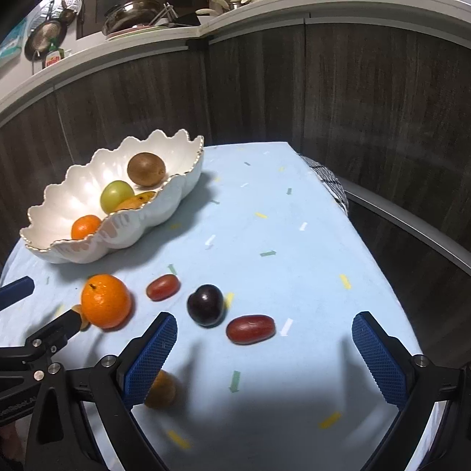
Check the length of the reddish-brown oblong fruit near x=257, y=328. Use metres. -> I'd put the reddish-brown oblong fruit near x=257, y=328 at 0.033 m.
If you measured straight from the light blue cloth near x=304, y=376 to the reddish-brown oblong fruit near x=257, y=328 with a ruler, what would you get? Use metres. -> Around 0.044 m.
